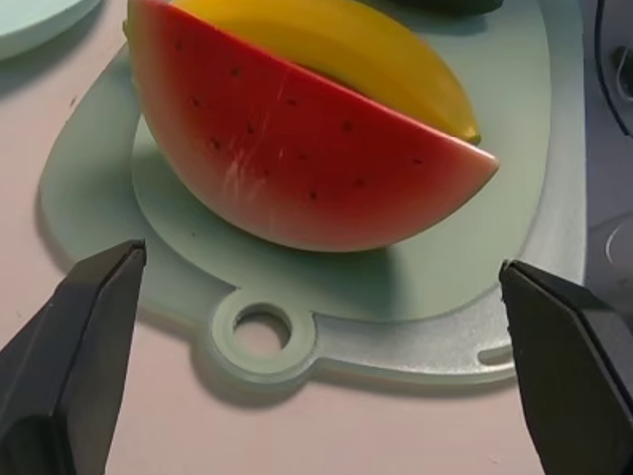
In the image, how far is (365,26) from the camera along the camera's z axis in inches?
11.14

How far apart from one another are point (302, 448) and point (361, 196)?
0.075 meters

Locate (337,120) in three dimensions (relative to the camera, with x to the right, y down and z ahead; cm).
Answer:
(0.6, -3.4, 18.4)

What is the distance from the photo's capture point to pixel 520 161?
26.1 centimetres

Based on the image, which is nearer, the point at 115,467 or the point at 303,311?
the point at 115,467

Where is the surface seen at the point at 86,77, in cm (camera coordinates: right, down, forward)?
(-9.9, -6.9, 26.3)

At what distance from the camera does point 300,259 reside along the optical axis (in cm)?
21.1

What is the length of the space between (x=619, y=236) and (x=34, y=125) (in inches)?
14.24

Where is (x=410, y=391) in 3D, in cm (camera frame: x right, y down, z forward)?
(2.8, 4.7, 19.2)

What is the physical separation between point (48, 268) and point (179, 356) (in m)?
0.055

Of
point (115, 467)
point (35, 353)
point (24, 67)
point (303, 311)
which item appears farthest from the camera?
point (24, 67)

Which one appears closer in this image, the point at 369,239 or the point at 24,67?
the point at 369,239

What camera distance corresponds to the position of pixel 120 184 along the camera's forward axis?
0.223m

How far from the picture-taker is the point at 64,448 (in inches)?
3.14

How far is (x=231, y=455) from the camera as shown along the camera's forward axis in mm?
173

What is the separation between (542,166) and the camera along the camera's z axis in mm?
261

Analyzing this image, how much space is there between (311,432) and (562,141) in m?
0.171

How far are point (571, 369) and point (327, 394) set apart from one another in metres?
0.099

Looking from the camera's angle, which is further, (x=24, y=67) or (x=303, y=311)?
(x=24, y=67)

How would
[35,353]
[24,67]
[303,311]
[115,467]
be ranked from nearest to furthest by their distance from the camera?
[35,353] < [115,467] < [303,311] < [24,67]

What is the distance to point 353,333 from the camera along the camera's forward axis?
19.7cm

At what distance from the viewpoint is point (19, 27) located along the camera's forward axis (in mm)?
242

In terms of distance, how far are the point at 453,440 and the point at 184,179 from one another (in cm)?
11.6
